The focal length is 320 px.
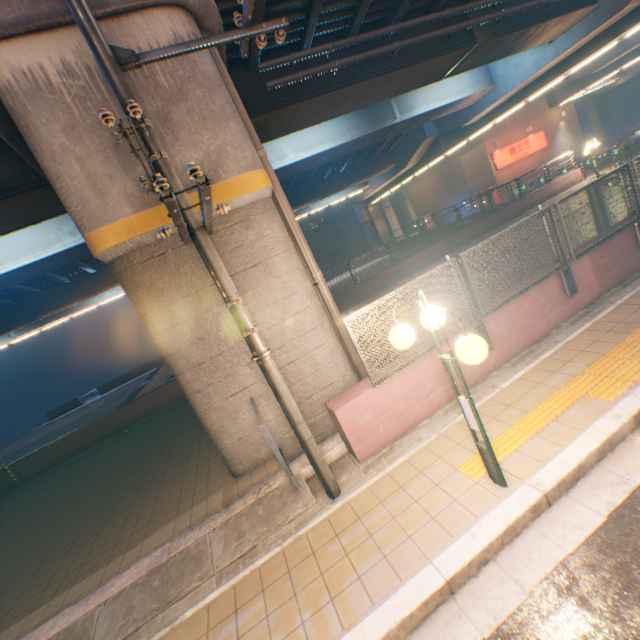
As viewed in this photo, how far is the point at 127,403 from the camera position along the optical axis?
1378 cm

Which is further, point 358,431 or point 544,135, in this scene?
point 544,135

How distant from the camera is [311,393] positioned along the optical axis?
6.34 metres

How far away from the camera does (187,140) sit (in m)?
5.42

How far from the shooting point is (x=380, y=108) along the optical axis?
55.6ft

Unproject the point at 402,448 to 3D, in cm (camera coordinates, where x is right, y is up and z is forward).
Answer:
(128, -199, 496)

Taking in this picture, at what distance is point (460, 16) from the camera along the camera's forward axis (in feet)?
39.0

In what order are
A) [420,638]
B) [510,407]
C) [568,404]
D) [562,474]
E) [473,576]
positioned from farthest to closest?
[510,407], [568,404], [562,474], [473,576], [420,638]

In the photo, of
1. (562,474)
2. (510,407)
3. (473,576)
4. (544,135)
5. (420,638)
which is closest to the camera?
(420,638)

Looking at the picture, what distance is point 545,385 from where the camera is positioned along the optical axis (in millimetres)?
4887

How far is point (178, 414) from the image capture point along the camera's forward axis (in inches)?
479

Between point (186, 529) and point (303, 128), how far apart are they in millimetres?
12912

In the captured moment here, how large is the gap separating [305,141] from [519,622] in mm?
17489

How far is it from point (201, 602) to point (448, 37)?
17.1m

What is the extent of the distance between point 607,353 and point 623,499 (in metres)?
2.57

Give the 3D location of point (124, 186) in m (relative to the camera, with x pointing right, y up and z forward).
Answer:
(-3.15, 2.15, 5.16)

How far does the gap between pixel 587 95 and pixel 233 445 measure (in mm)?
74310

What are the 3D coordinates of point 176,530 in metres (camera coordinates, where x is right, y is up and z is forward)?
(-2.39, -3.51, 5.33)

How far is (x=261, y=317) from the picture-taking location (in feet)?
19.6

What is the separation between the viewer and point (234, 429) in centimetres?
591

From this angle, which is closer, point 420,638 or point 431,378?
point 420,638

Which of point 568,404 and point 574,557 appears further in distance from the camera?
point 568,404

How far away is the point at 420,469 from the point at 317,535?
163 centimetres
